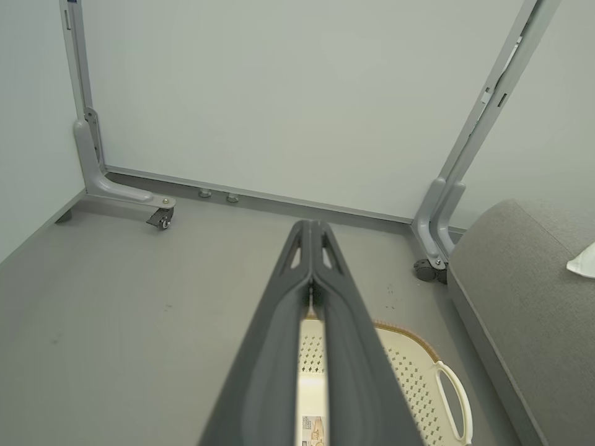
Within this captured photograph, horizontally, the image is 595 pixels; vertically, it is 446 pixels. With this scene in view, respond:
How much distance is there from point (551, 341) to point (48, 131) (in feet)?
3.14

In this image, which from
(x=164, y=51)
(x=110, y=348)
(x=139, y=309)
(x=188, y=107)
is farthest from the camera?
(x=188, y=107)

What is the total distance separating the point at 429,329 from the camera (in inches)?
28.31

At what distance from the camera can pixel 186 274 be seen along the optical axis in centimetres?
70.5

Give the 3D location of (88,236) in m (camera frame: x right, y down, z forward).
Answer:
(-0.506, 0.032, 0.735)

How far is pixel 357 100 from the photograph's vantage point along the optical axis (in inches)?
29.47

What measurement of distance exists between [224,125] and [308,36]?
296 mm

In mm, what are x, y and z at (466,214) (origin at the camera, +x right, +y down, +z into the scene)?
(539, -27, 953)

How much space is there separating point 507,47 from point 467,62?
0.319 feet

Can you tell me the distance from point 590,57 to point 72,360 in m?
1.28

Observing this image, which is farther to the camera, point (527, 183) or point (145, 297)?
point (527, 183)

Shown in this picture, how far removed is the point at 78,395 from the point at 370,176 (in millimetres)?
801

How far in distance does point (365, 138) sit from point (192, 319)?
60.9 centimetres

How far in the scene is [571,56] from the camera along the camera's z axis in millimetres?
682

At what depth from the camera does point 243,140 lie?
80.7 centimetres

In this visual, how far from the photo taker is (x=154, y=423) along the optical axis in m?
0.47

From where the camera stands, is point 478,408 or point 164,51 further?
point 164,51

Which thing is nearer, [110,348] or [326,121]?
[110,348]

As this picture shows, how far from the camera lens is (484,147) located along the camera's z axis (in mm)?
823

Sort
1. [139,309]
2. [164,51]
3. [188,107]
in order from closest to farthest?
1. [139,309]
2. [164,51]
3. [188,107]

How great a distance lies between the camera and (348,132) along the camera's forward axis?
79.8 centimetres

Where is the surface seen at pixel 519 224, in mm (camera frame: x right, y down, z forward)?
(441, 3, 586)

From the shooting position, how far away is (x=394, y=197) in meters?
0.92
